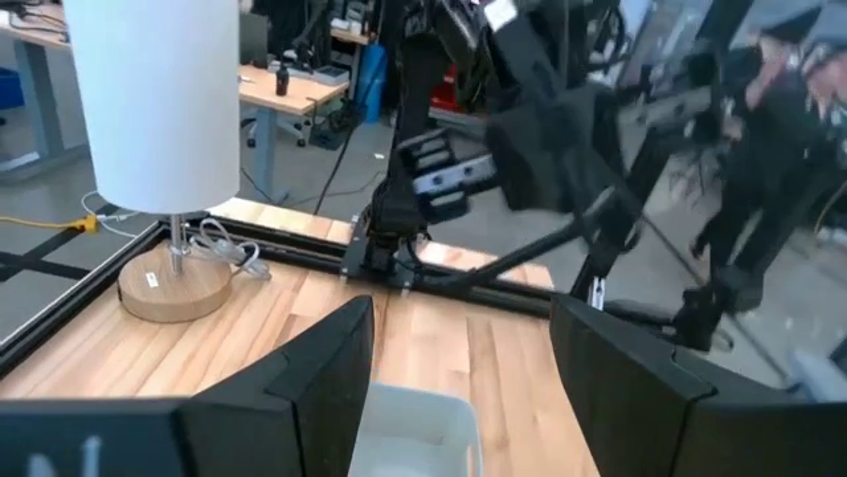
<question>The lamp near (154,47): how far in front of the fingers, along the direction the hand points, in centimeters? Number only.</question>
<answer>35</answer>
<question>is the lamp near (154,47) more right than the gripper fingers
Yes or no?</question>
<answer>No</answer>
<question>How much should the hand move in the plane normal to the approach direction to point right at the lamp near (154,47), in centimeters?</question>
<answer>left by 27, up by 9</answer>
